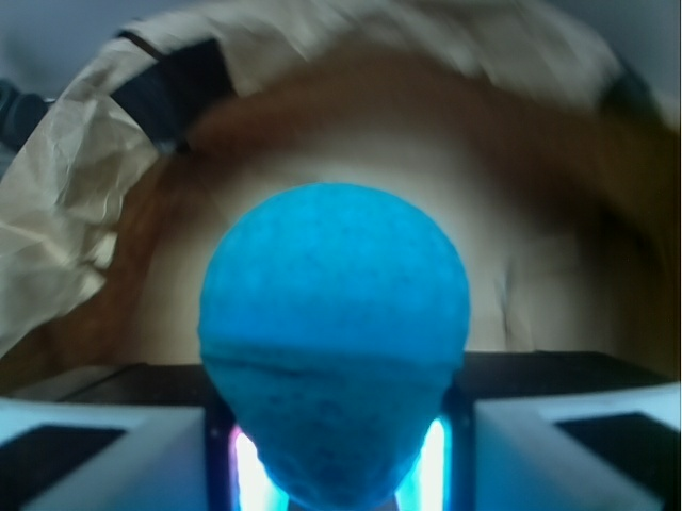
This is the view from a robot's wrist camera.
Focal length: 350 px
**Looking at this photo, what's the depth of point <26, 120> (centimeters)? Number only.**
18.6

